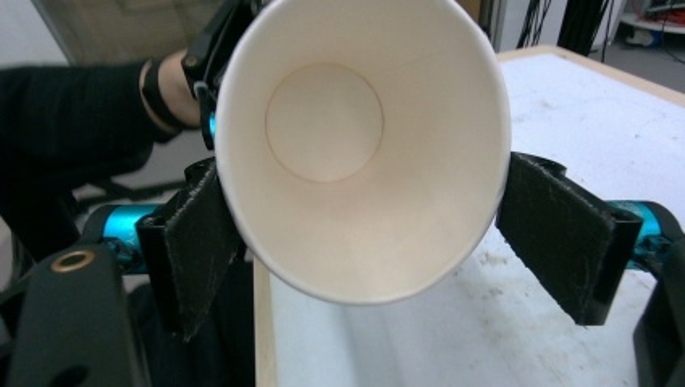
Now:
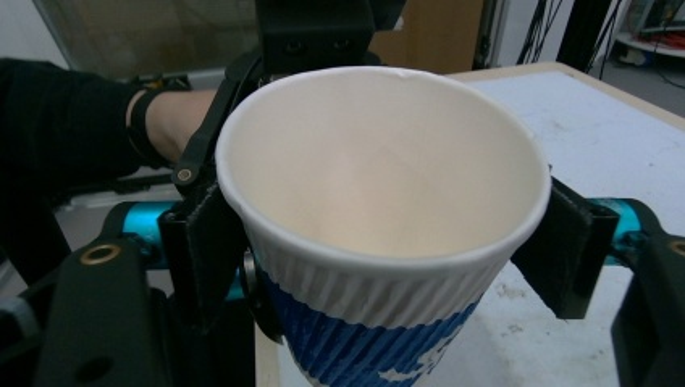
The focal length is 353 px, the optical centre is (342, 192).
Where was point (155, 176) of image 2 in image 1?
[168, 184]
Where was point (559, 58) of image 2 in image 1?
[560, 43]
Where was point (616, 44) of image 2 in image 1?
[621, 25]
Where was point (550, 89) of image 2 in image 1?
[540, 71]
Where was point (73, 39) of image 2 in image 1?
[82, 55]
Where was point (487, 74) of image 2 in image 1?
hidden
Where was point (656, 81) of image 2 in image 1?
[666, 60]
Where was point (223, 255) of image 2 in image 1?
on the gripper
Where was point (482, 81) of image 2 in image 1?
hidden
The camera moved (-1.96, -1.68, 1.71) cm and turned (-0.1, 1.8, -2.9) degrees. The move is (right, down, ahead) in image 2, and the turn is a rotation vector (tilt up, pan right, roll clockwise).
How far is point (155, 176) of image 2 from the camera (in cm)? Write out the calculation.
In image 1: (168, 184)
Lens distortion: small
Without the rotation = (168, 184) rotated by (0.1, -1.8, 2.9) degrees = (155, 174)
Disparity in y = 174 − 176 = -2 px, too small to triangulate
Estimated depth ≈ 167.4 cm
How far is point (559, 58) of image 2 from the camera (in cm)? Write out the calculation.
In image 1: (560, 43)
Lens distortion: small
Without the rotation = (560, 43) rotated by (0.1, -1.8, 2.9) degrees = (552, 56)
Disparity in x = 552 − 559 = -7 px, too small to triangulate
Estimated depth ≈ 132.7 cm
